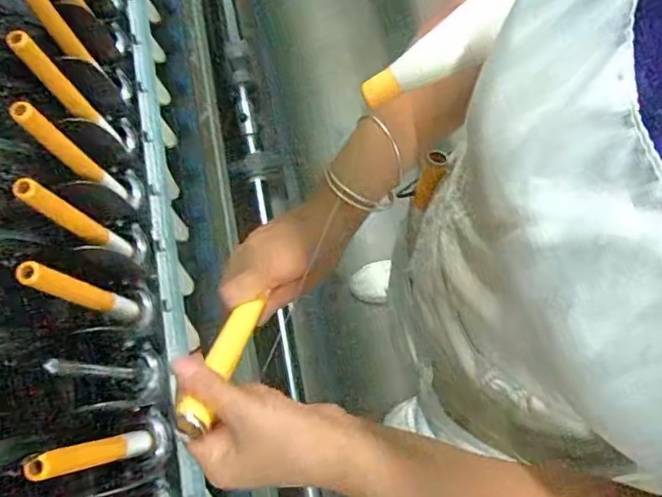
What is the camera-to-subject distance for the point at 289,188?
1347mm

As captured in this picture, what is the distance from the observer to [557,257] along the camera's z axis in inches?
8.97

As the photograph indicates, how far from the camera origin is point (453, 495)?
1.081 feet

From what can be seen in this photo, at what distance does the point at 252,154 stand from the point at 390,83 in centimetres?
104.1

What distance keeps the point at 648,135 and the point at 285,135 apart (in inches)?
48.77

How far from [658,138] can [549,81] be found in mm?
52

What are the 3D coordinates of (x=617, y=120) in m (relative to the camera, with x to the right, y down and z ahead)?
(0.108, -0.048, 0.203)

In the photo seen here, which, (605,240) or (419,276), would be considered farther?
(419,276)

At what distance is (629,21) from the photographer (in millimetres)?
195

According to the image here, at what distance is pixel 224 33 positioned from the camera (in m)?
1.314

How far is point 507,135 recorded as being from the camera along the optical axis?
0.247 meters

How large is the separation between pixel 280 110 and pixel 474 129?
1.176 meters

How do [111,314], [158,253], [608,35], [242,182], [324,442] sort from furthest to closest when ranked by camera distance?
[242,182] → [158,253] → [111,314] → [324,442] → [608,35]

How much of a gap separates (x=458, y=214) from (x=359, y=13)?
1.594 m

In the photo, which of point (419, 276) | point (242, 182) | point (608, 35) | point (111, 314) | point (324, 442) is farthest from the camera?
point (242, 182)

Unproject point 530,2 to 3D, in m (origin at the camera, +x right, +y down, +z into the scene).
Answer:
(0.086, -0.106, 0.232)

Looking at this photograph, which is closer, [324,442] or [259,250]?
[324,442]

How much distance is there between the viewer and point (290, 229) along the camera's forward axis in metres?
0.447

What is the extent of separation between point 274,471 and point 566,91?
0.264 metres

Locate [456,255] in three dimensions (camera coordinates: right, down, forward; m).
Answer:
(0.080, 0.004, 0.343)

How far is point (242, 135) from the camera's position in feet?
4.365

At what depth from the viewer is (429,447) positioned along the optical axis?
0.353 m

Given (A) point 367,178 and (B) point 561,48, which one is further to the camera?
(A) point 367,178
